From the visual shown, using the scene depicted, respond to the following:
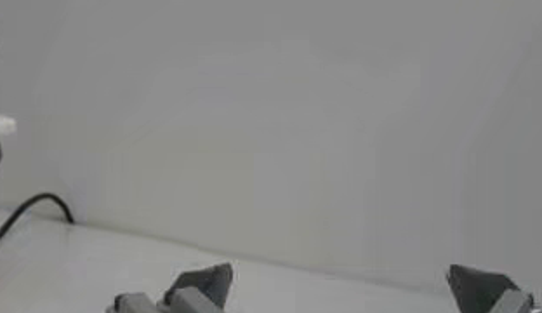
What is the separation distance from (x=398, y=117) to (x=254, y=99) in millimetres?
135

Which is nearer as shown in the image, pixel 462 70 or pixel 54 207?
pixel 462 70

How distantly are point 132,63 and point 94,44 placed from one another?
0.046 meters

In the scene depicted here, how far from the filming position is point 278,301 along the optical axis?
49.2 cm

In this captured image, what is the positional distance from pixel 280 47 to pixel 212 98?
0.082 m

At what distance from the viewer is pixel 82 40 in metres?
0.580

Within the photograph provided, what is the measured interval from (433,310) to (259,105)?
241 mm

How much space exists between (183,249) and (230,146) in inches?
4.57

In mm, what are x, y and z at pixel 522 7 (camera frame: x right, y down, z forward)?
(204, -121, 443)

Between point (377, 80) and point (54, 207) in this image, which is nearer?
point (377, 80)

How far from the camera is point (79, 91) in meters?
0.592

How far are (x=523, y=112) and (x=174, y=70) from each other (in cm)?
32.1

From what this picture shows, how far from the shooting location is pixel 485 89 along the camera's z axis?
0.466 metres

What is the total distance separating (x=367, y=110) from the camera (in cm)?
50.1

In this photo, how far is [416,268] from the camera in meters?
0.520

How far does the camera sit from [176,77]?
55.5 centimetres

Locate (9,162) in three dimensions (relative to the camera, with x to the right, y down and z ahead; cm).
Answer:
(-28.1, 0.6, 63.8)

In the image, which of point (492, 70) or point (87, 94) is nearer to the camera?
point (492, 70)

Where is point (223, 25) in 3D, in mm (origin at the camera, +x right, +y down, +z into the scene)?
(-43, -122, 529)

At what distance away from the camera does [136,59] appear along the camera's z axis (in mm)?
564

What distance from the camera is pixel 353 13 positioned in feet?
1.598
